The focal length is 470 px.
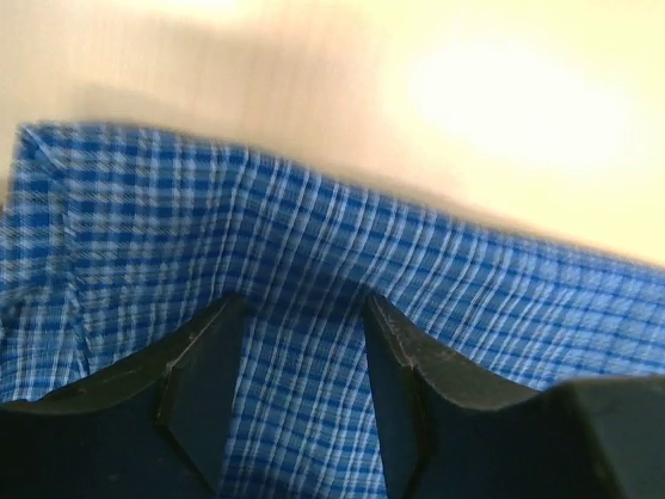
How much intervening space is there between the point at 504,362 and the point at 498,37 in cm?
10.8

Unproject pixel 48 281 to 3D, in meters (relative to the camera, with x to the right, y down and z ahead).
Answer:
(-0.084, 0.009, 0.135)

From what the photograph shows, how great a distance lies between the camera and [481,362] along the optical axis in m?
0.17

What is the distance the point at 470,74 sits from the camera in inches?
5.40

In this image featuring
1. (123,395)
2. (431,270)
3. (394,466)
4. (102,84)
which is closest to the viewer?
(123,395)

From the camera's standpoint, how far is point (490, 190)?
15.0cm

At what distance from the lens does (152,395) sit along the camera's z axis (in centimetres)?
7.3

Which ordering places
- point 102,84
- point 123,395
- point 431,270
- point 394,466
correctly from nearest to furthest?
point 123,395 < point 394,466 < point 102,84 < point 431,270

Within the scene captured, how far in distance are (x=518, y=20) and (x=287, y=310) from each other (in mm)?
112

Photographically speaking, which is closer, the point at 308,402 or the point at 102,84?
the point at 102,84

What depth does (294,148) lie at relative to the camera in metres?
0.13

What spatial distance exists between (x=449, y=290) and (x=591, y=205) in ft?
0.18

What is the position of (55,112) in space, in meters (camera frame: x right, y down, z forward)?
(-0.074, -0.036, 0.121)

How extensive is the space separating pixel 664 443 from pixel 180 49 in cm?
12.7

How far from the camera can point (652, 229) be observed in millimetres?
163

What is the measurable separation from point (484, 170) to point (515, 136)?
0.01 m

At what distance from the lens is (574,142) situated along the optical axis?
0.488 feet

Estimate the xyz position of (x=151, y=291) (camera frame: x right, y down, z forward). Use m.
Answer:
(-0.056, 0.013, 0.143)

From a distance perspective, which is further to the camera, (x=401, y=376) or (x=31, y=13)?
(x=31, y=13)

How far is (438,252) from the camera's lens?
15.1 centimetres

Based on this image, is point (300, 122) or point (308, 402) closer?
point (300, 122)

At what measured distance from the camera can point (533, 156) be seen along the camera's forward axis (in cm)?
14.8
